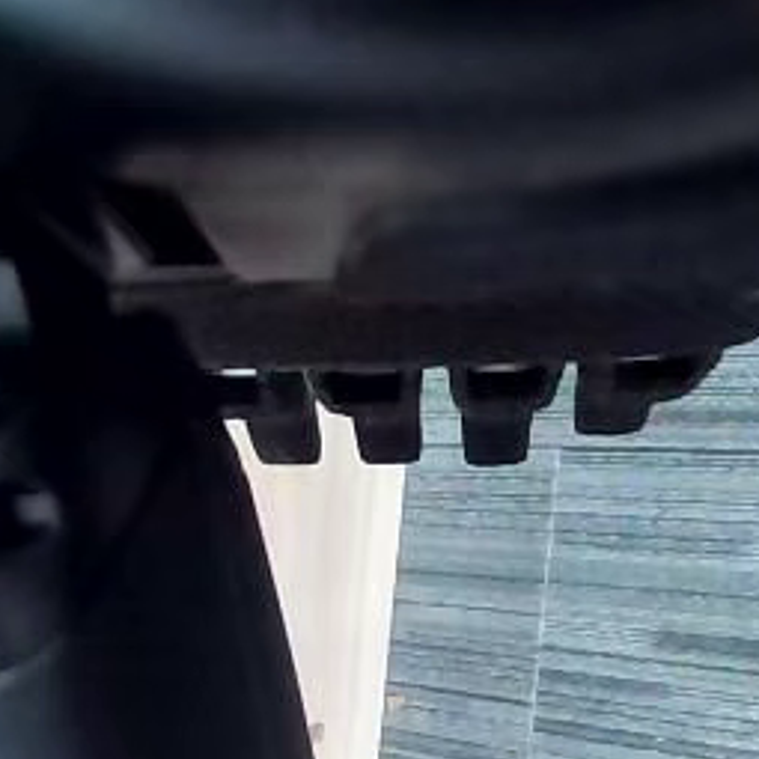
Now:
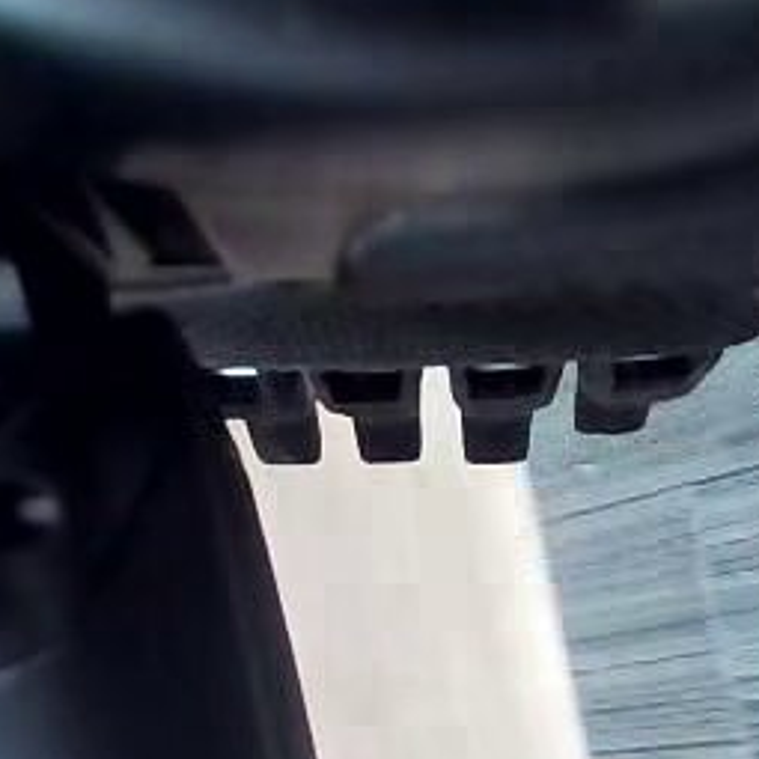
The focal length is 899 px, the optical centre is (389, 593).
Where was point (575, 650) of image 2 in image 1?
[406, 578]
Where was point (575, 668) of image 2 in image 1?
[399, 596]
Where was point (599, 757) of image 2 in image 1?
[396, 688]
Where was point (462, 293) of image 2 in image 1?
on the gripper
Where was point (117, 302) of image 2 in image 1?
on the gripper
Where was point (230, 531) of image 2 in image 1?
on the gripper
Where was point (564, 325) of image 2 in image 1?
on the gripper
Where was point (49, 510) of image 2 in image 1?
on the gripper
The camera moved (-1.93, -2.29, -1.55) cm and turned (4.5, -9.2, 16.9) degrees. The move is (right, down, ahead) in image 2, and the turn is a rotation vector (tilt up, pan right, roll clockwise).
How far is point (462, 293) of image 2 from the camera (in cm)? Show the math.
Same point in image 1: it moves with the camera, so can't triangulate
Depth ≈ 6.2 cm
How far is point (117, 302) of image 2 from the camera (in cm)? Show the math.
Same point in image 1: it moves with the camera, so can't triangulate
Depth ≈ 5.9 cm
